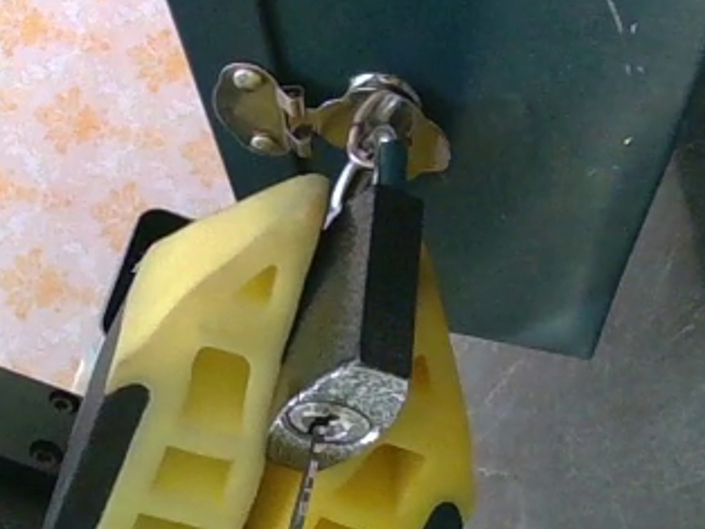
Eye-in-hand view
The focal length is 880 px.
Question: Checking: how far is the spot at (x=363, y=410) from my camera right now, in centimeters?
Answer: 10.2 cm

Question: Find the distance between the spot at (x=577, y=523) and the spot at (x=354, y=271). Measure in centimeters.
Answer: 15.1 cm

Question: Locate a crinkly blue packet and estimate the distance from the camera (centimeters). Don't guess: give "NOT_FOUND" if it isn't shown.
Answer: NOT_FOUND

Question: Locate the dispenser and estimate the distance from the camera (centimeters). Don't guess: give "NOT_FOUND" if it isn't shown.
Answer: NOT_FOUND

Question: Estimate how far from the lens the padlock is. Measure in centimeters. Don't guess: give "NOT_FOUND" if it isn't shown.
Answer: 10.3 cm

